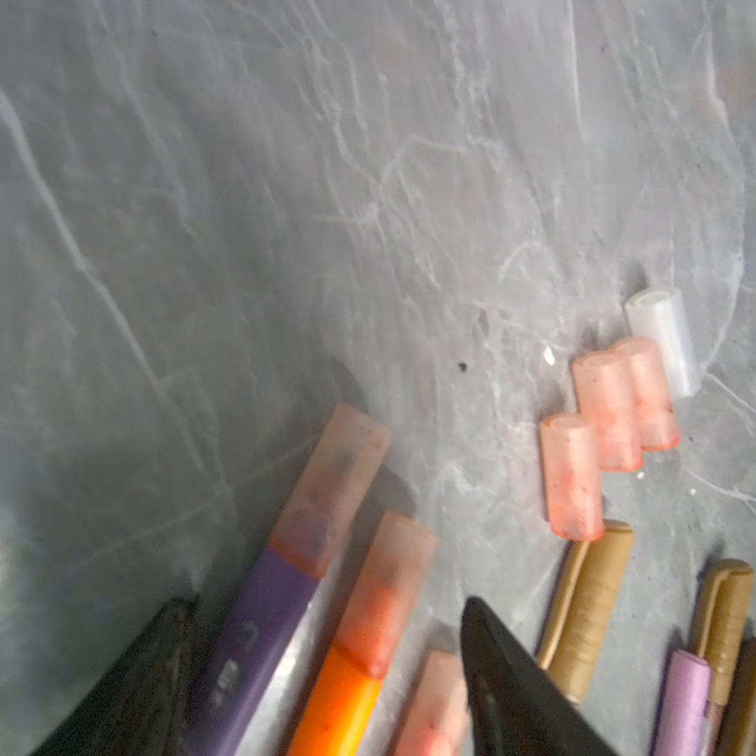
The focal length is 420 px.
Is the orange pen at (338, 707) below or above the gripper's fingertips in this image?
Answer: below
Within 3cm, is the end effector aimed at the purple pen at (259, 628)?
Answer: yes
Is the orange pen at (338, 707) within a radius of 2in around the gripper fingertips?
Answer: yes
